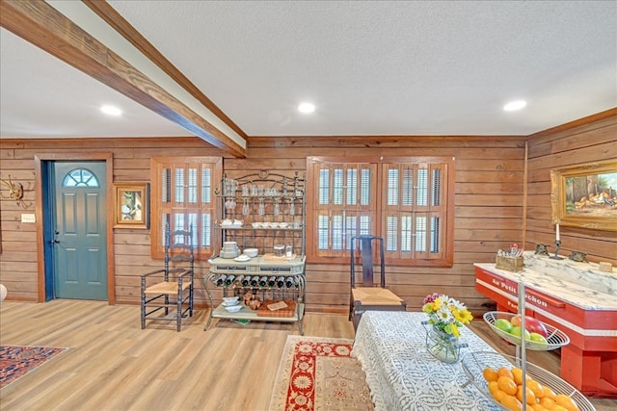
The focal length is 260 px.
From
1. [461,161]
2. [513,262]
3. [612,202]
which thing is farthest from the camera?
[461,161]

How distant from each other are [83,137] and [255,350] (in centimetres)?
360

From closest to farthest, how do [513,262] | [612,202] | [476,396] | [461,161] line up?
[476,396]
[612,202]
[513,262]
[461,161]

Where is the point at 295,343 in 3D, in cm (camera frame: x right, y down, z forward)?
(-14, 145, 271)

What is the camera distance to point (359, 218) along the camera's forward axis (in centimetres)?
336

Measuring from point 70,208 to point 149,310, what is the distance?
189cm

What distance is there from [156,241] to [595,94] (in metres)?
4.77

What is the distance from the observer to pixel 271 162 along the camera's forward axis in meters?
3.42

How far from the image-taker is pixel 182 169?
3480mm

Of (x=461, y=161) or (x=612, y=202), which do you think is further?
(x=461, y=161)

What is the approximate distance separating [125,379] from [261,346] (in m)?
1.16

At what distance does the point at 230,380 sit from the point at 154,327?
145cm

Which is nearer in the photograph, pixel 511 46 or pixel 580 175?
pixel 511 46

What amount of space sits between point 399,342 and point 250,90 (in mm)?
2117

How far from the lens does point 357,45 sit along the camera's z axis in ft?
4.61

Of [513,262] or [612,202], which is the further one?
[513,262]

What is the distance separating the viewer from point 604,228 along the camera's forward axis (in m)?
2.30

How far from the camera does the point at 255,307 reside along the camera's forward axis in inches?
125

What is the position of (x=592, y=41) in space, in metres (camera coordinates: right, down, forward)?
(1.49, -0.86, 1.35)

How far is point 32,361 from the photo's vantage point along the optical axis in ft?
7.75

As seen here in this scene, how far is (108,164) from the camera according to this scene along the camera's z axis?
3.54 meters

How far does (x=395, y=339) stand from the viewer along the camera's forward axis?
5.75ft

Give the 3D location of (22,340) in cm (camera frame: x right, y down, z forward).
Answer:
(-301, 142, 271)
